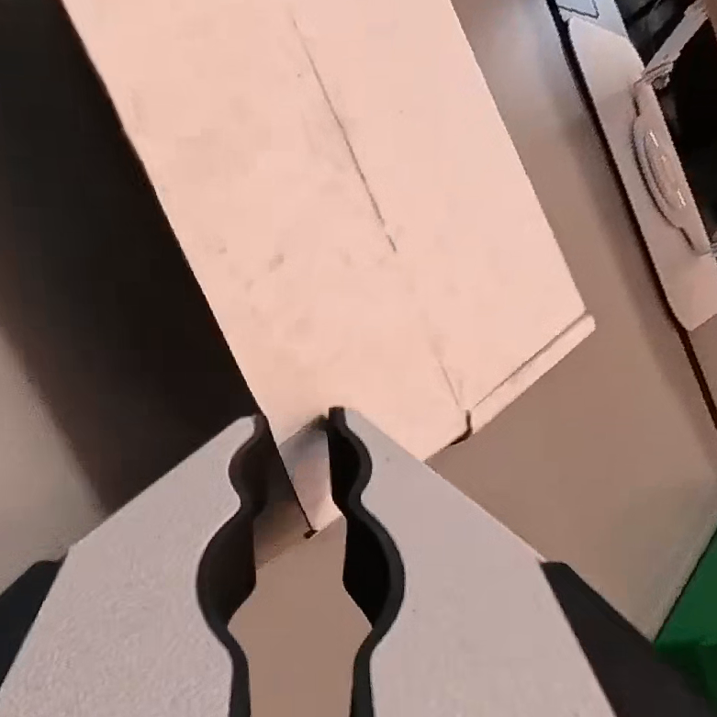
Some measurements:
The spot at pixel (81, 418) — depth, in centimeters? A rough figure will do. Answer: 16 centimeters
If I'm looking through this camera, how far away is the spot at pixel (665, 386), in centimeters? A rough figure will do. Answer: 47 centimeters
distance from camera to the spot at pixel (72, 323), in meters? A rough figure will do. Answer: 0.17 meters
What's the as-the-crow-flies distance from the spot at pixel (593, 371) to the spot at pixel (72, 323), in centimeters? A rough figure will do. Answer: 30 centimeters
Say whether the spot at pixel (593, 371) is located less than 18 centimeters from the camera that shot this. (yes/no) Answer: No
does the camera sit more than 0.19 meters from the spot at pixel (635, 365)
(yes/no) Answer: Yes
